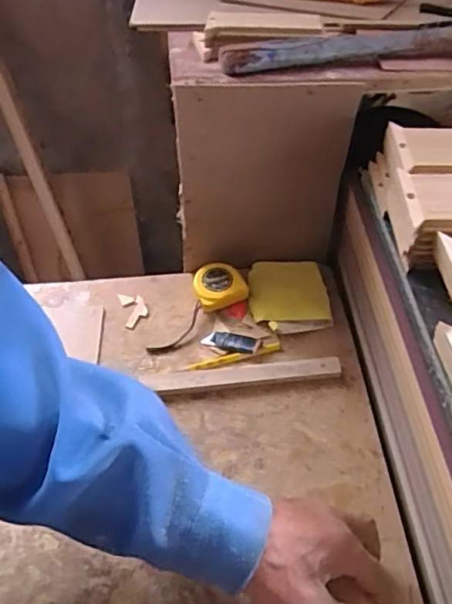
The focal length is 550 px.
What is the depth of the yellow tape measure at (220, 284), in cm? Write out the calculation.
Endpoints: (192, 287), (248, 287)
Real size ≈ 6.5 cm
Size in the image = 248 - 192 = 56 px
Depth = focal length * real size / size in the image = 550 * 6.5 / 56 = 63.8 cm
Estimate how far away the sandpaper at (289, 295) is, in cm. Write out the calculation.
Endpoints: (249, 295), (328, 295)
Real size ≈ 9.5 cm
Size in the image = 328 - 249 = 79 px
Depth = focal length * real size / size in the image = 550 * 9.5 / 79 = 66.1 cm
